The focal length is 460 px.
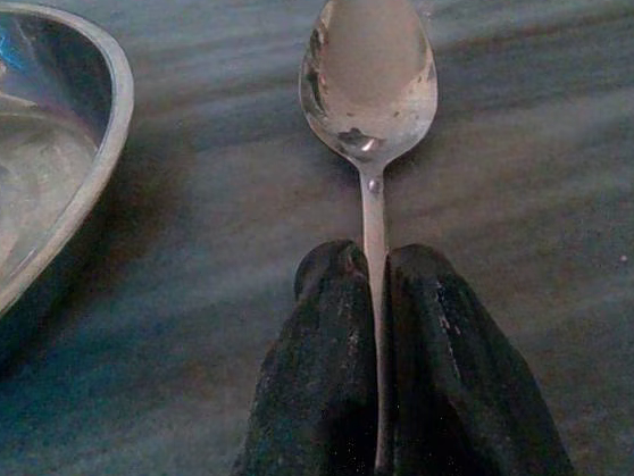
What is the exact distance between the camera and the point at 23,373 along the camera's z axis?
9.5 centimetres

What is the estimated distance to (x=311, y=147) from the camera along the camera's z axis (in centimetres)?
13.0

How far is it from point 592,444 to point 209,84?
141 millimetres

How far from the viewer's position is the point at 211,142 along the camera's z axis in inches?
5.30

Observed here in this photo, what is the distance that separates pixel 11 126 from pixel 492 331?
5.89 inches

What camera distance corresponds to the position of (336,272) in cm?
8.6

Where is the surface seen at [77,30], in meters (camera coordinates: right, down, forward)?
(-0.066, -0.058, 0.128)

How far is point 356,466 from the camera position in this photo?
6.5 centimetres

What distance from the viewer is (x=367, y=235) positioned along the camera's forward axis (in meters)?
0.113

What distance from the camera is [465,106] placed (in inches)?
5.31

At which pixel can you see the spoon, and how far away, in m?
[369, 61], 0.130 m

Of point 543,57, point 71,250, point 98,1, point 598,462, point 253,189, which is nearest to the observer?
point 598,462

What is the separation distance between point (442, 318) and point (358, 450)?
0.075 ft

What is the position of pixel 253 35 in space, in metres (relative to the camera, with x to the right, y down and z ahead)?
(-0.024, -0.076, 0.172)

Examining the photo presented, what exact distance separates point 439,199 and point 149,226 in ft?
0.239

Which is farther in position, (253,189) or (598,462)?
(253,189)

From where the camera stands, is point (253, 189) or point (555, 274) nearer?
point (555, 274)

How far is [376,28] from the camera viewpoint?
130 mm
